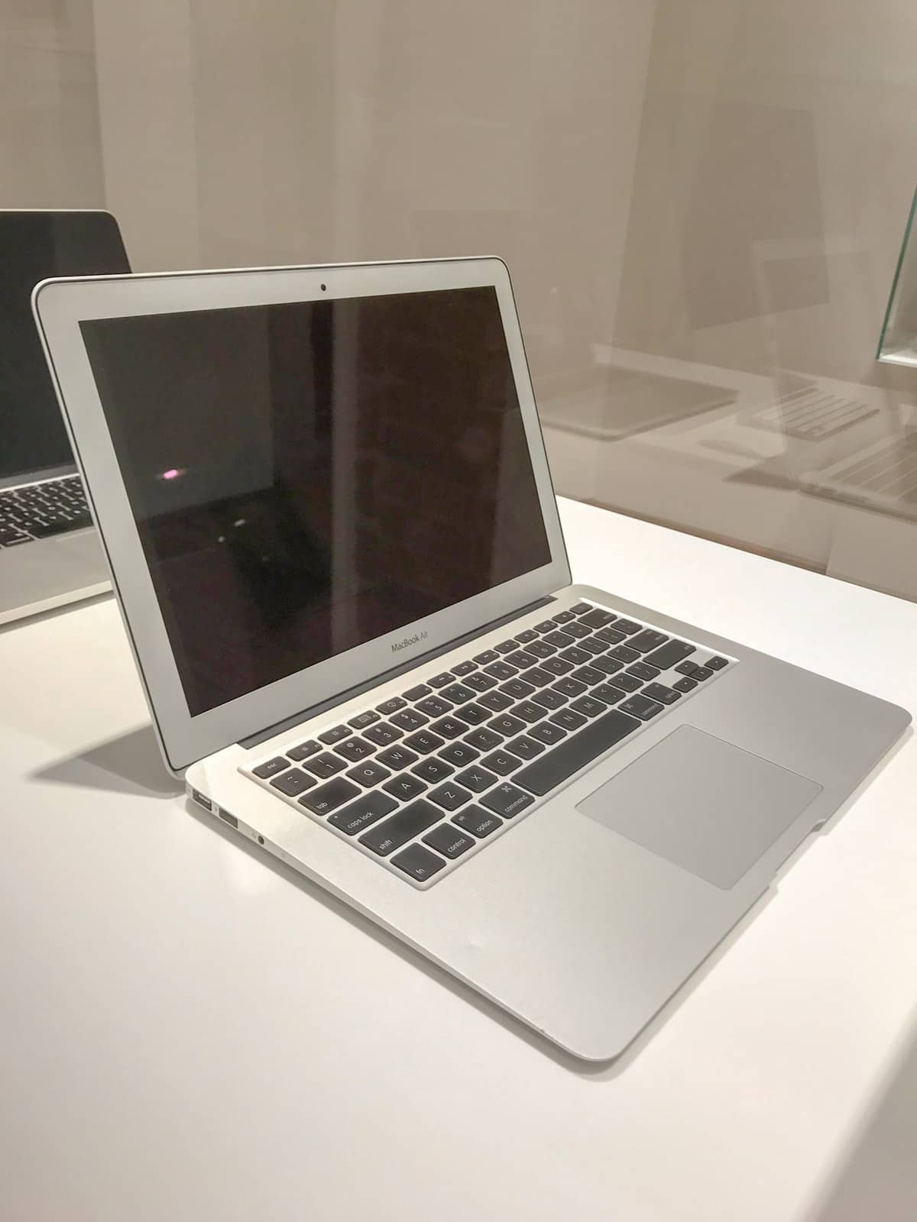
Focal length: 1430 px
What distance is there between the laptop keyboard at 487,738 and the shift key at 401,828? around 7.6 centimeters
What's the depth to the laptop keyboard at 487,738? around 60.8 centimeters
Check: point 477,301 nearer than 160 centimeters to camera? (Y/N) Y
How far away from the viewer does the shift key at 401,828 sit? around 54.7 centimeters
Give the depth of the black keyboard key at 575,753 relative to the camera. around 60.8 centimeters
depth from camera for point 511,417 around 73.8 centimeters
